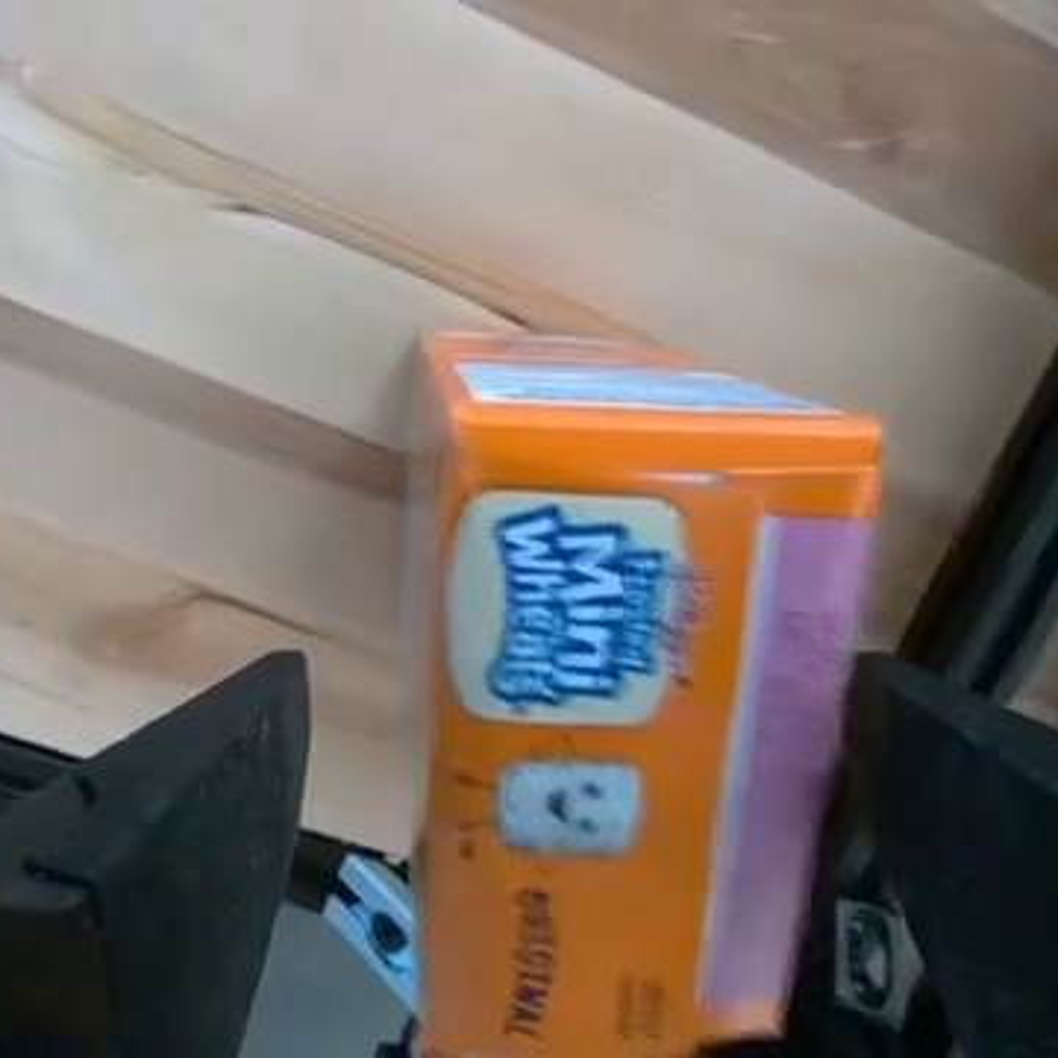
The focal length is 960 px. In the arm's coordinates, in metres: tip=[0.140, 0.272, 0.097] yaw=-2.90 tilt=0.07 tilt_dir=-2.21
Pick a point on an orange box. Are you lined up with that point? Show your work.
Orange box: at (642, 495)
Going straight down, the gripper lands at: (587, 693)
Error right in the image ≈ 0.002 m
Error up in the image ≈ 0.027 m
Image right, in the arm's axes = (cos(yaw), sin(yaw)) = (cos(-2.90), sin(-2.90)) = (-0.971, -0.239)
Image up, in the arm's axes = (-sin(yaw), cos(yaw)) = (0.239, -0.971)
Move = error right × image right + error up × image up = 0.002 × (-0.971, -0.239) + 0.027 × (0.239, -0.971) = (0.005, -0.027) m
Goal = tip + move = (0.140, 0.272) + (0.005, -0.027) = (0.145, 0.245) m
Distance to move = √(0.005² + (-0.027)²) = 0.027 m
Lined up (within 0.02 m)? 0.027 ≥ 0.02, so no
